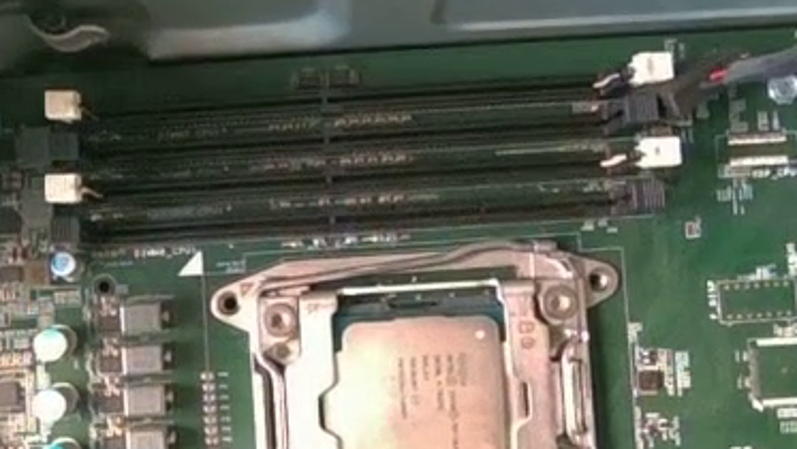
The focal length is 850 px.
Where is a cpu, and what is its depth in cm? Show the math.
Position in the image: (424, 409)
Edges: (326, 413), (505, 401)
Size in the image = √((505 − 326)² + (413 − 401)²) = 179 px
True size ≈ 4.4 cm
Depth = focal length × true size / size in the image = 850 × 4.4 / 179 = 20.9 cm
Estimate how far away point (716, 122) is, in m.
0.216
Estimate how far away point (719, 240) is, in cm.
21.4
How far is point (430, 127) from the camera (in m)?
0.215
